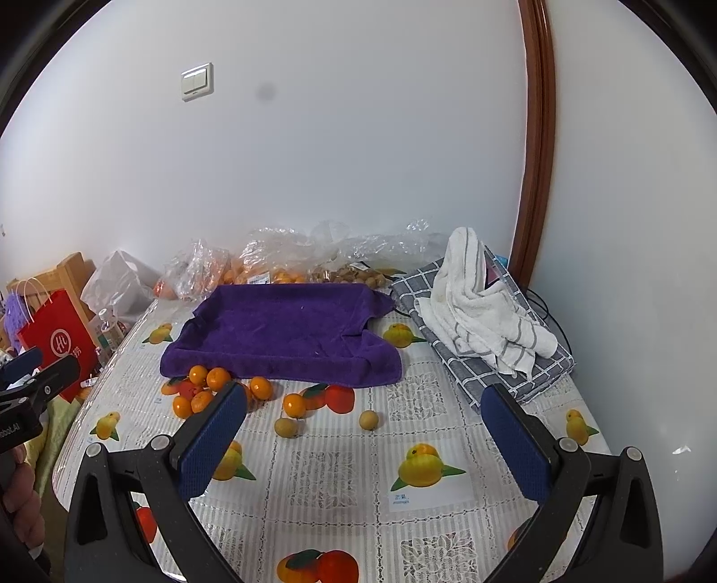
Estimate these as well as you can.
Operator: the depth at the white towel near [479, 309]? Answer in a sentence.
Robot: It's roughly 39.0 cm from the lens.
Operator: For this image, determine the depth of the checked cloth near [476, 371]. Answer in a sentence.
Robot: It's roughly 36.6 cm from the lens.
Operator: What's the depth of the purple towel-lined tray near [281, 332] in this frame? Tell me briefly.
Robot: Approximately 47.2 cm.
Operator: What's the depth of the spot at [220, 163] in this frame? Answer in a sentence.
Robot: Its depth is about 52.5 cm.
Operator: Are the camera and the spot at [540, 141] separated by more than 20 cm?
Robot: Yes.
